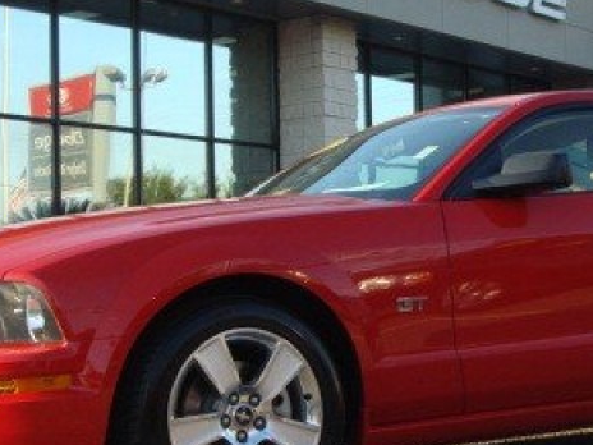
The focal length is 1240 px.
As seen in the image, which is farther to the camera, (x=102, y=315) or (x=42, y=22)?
(x=42, y=22)

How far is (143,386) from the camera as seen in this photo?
370 centimetres

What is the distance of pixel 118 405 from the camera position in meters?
3.78

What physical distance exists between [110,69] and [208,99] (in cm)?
175

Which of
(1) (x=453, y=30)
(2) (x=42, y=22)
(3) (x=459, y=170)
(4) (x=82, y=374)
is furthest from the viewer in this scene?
(1) (x=453, y=30)

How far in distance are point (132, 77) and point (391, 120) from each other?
11988mm

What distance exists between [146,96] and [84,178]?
1630 millimetres

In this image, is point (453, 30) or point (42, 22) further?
point (453, 30)

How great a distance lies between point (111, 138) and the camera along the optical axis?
54.8ft

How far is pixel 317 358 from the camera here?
3924 millimetres

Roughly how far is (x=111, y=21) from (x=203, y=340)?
1362 cm

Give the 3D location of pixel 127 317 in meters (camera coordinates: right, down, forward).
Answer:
(-0.50, 0.28, 3.71)

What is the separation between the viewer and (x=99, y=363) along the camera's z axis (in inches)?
145

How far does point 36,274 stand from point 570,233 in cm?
193

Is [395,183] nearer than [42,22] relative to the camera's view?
Yes

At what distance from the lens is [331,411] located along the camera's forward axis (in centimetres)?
394

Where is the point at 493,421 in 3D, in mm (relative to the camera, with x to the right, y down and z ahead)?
(692, 697, 4296)

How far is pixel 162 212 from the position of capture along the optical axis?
4.26 m

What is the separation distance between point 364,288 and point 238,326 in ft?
1.55

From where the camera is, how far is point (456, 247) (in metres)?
4.24

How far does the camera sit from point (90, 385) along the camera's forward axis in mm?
3667

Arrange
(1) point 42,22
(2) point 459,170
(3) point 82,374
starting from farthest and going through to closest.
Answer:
(1) point 42,22 > (2) point 459,170 > (3) point 82,374

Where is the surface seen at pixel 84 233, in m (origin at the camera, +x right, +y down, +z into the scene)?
(-0.67, 0.04, 4.00)
